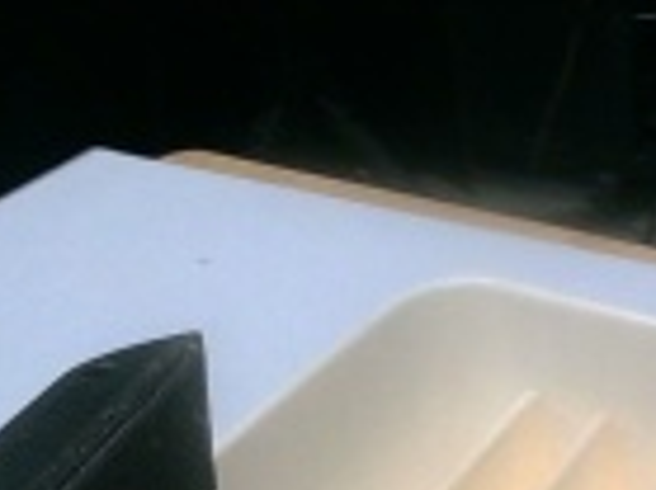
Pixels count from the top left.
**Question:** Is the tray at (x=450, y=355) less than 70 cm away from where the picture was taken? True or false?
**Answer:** true

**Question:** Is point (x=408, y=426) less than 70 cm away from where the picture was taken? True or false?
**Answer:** true

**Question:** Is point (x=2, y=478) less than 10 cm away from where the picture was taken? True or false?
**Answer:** true

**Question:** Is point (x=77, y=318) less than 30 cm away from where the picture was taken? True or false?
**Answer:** false

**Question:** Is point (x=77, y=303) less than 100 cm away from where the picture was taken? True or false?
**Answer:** true

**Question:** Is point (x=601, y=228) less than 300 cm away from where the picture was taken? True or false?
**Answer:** true

